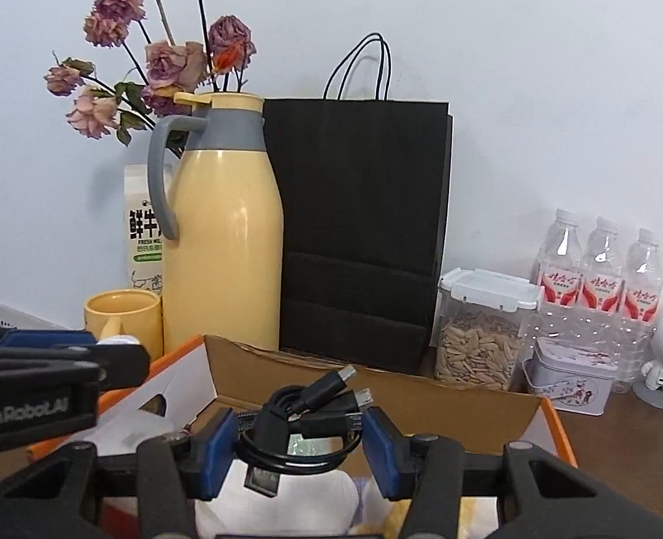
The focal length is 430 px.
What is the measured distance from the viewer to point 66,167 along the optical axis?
820 millimetres

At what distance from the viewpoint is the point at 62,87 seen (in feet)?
1.787

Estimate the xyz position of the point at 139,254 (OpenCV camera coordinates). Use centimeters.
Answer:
(-26.2, -2.4, 55.5)

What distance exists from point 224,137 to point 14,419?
394 mm

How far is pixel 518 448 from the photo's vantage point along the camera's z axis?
0.084m

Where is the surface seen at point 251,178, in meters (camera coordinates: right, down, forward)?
(-0.082, -0.095, 0.439)

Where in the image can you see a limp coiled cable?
[300, 428]

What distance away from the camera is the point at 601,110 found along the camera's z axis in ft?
1.608

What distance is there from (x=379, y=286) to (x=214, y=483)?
1.455 feet

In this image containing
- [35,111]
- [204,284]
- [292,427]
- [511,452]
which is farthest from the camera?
[35,111]

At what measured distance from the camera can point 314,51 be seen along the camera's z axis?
23.87 inches

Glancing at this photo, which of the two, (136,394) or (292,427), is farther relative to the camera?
(136,394)

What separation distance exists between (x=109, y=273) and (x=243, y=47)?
0.598 meters

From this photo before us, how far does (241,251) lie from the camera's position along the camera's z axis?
17.37 inches

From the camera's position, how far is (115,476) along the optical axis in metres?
0.080

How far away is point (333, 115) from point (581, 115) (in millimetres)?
343

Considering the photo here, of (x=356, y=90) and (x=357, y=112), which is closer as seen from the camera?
(x=357, y=112)

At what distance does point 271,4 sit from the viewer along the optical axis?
2.001ft
